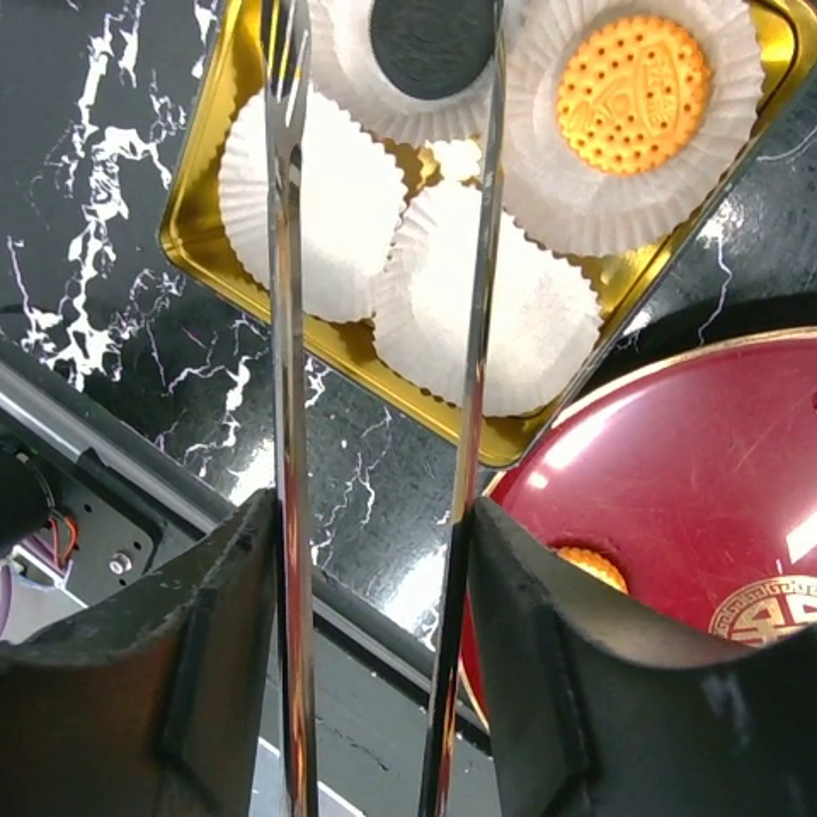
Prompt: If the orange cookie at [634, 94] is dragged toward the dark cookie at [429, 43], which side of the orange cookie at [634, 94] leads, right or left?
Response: left

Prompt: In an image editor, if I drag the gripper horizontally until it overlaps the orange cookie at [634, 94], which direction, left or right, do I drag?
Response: right

